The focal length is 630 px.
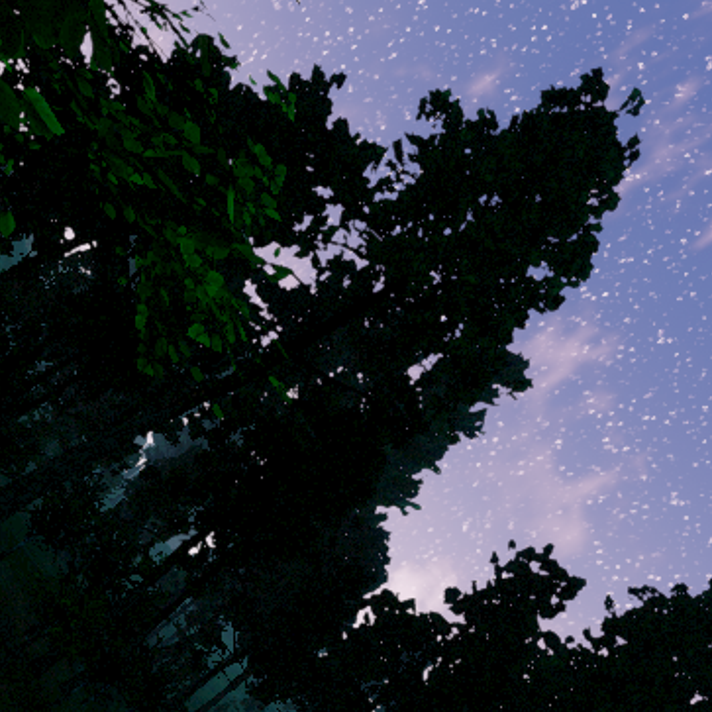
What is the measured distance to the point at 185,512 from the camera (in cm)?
6607

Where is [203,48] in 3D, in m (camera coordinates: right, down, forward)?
(-0.86, -1.64, 3.62)

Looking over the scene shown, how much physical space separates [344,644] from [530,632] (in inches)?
616

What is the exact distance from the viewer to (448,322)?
38.5m

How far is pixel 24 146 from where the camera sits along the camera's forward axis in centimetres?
2886

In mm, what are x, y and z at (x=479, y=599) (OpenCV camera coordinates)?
(10002, 20345, 51824)

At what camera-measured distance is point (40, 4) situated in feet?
11.6

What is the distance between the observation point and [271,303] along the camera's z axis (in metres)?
65.9

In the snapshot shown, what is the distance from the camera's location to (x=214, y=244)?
8663 millimetres

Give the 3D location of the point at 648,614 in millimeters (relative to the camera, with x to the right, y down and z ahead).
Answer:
(24190, 22215, 54993)

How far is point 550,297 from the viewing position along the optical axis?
4550 cm

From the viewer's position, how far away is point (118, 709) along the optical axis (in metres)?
50.2

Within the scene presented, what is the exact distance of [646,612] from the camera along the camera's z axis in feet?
178
